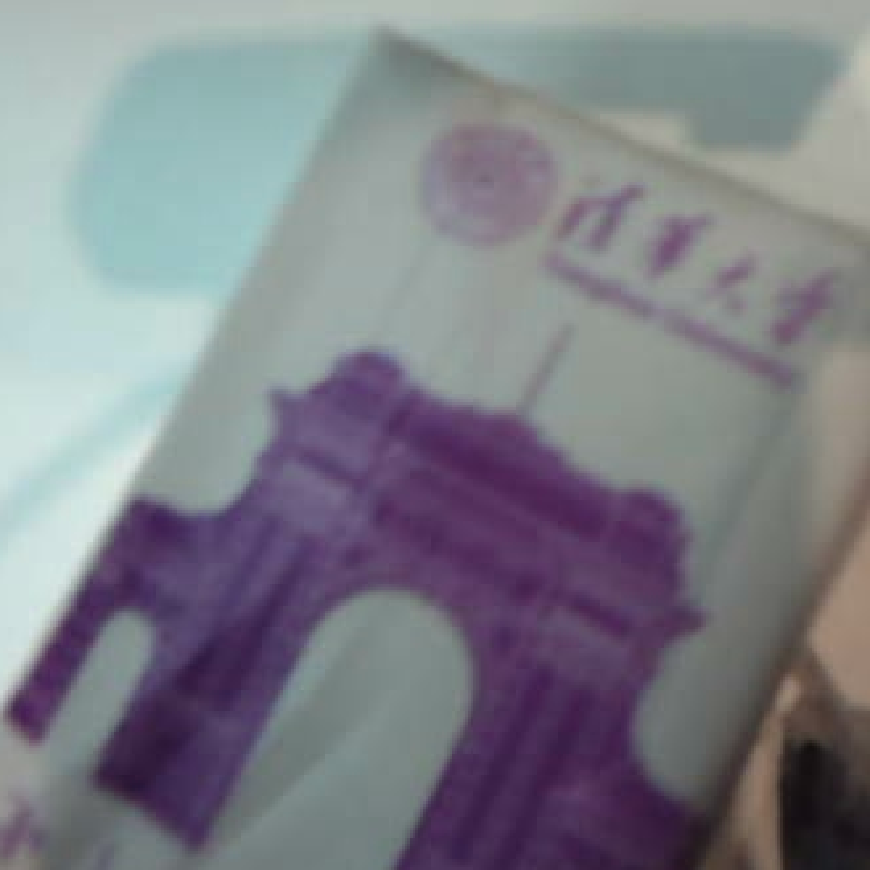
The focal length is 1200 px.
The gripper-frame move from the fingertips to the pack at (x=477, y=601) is 1 cm right, 2 cm up and 0 cm forward.
